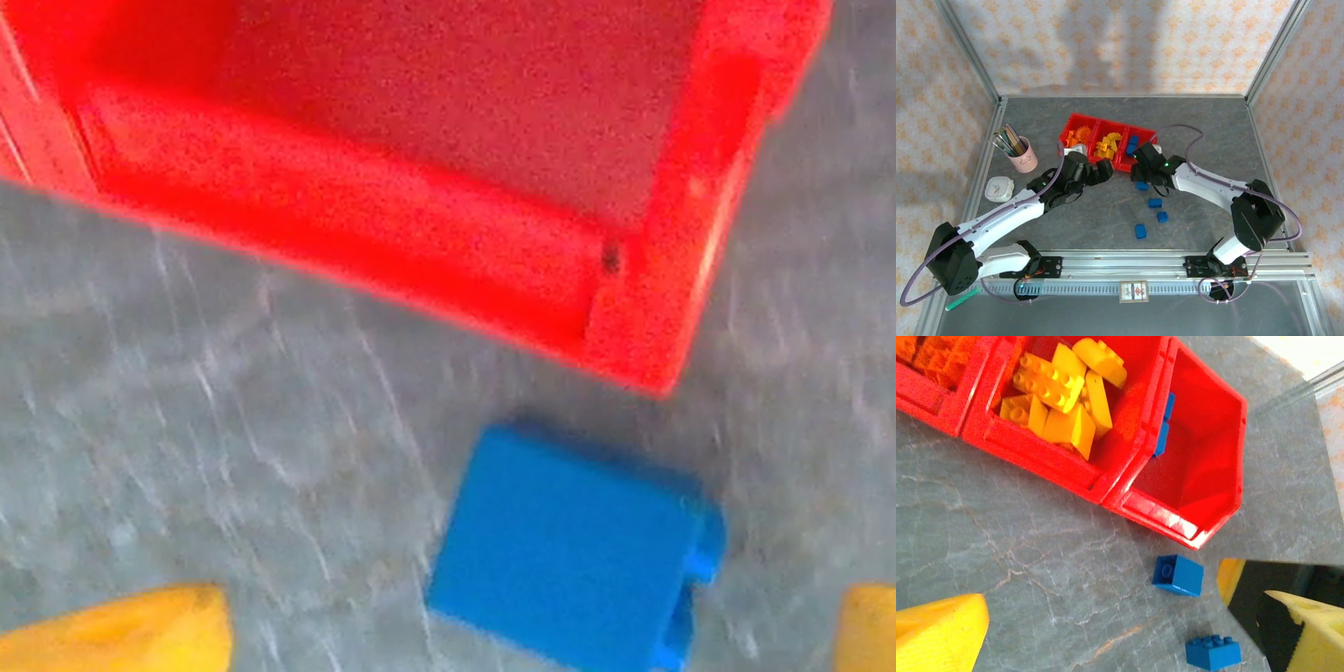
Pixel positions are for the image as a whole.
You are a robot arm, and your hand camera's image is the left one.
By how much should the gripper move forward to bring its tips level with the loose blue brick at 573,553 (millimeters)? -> 44
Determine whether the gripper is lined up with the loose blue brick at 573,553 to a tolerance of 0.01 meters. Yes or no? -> no
